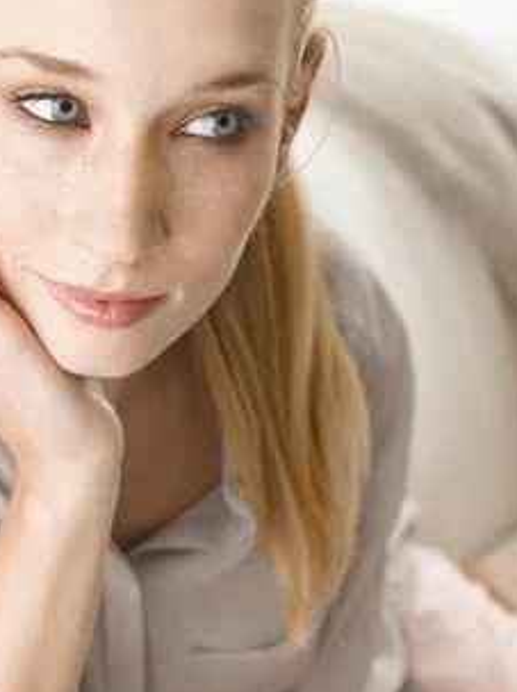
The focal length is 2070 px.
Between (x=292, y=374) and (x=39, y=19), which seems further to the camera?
(x=292, y=374)

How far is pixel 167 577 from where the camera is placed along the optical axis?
127 cm

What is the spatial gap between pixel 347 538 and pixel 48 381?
13.8 inches

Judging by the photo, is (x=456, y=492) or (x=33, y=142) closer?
(x=33, y=142)

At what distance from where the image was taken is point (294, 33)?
1.08 m

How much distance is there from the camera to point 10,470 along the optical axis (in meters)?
1.16

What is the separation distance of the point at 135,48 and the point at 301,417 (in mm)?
376

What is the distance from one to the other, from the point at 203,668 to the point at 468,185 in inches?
33.1

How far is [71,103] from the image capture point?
1.01 metres

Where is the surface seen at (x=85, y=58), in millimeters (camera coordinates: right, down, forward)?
(-82, -137, 982)

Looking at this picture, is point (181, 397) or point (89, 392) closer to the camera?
point (89, 392)

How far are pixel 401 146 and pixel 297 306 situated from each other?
0.74 metres

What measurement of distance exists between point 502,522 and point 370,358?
71 cm

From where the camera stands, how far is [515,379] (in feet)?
6.79

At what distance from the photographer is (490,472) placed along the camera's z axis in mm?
2011

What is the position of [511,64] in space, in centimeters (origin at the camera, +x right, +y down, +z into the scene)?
(26, -29, 216)

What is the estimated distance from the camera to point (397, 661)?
1.50 meters

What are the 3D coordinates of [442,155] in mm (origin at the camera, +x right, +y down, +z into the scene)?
(177, -183, 1999)

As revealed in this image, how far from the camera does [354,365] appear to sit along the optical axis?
1365mm

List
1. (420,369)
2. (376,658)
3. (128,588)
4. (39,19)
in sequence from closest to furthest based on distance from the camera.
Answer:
(39,19)
(128,588)
(376,658)
(420,369)

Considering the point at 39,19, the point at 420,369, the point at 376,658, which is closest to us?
the point at 39,19

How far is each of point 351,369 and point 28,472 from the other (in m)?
0.32

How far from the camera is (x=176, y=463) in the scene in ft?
4.25
